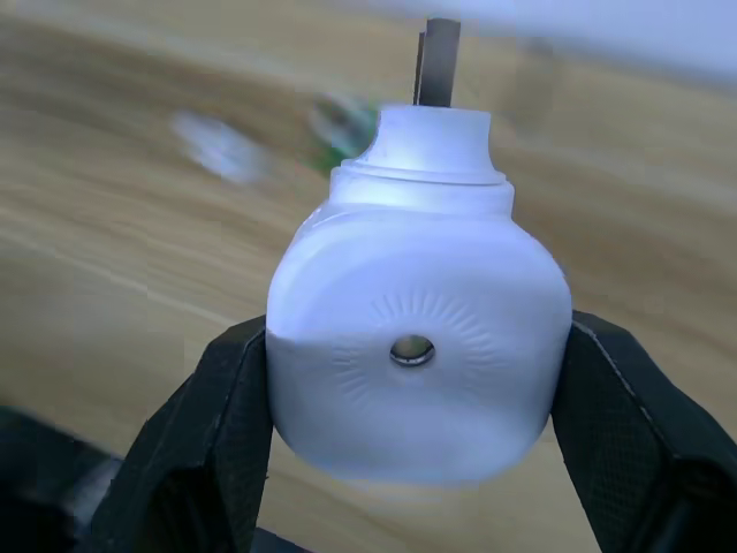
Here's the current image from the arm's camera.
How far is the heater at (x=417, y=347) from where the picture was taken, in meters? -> Approx. 0.084m.
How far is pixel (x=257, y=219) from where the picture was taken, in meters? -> Approx. 0.261m.
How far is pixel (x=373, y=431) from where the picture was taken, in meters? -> Approx. 0.086m.
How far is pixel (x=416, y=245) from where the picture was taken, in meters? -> Approx. 0.076m.
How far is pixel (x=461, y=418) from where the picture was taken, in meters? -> Approx. 0.086m.
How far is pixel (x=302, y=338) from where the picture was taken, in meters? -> Approx. 0.080m.
